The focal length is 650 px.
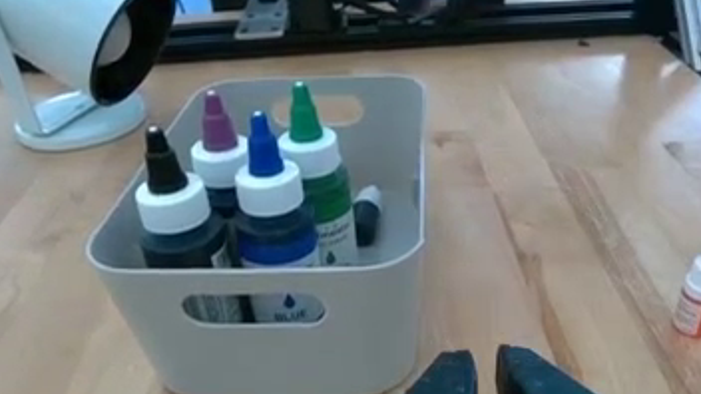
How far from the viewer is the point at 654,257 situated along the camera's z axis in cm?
36.9

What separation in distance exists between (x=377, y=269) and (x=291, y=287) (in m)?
0.035

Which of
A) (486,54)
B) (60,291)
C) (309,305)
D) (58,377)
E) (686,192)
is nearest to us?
(309,305)

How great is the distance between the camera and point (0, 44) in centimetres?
51.1

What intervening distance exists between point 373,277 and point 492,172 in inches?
9.57

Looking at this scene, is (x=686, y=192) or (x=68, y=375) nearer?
(x=68, y=375)

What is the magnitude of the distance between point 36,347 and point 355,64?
431mm

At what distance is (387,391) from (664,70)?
1.587 feet

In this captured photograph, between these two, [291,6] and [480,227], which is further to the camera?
[291,6]

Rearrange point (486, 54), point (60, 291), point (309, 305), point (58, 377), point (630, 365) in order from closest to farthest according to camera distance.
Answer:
point (309, 305) → point (630, 365) → point (58, 377) → point (60, 291) → point (486, 54)

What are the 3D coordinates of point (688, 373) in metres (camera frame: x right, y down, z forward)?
(0.164, 0.085, 0.291)

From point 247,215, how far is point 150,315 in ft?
0.188

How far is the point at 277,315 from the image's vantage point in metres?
0.281

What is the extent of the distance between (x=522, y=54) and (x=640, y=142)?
222 millimetres

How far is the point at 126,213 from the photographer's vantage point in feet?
1.009

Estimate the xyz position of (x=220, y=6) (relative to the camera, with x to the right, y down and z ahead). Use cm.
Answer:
(-20.8, -30.7, 110.7)

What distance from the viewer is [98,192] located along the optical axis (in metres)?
0.495

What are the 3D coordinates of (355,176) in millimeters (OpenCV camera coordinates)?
(5, -14, 446)

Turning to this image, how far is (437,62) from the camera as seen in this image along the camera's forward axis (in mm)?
676

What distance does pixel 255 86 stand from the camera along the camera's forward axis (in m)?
0.431

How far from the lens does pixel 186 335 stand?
28.0 cm

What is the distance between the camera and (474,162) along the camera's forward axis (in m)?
0.487

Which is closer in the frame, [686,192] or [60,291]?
[60,291]
